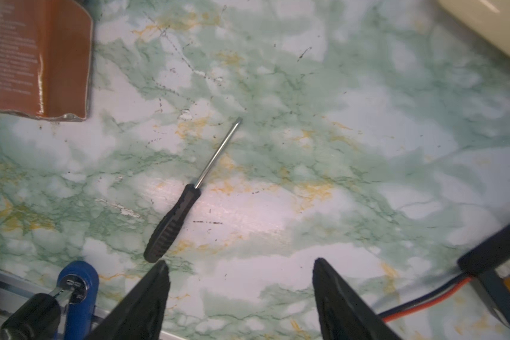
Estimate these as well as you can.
Say how far the tool tip is from the screwdriver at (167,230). Measure in cm. Roughly is fine. Leave out the unit. 10
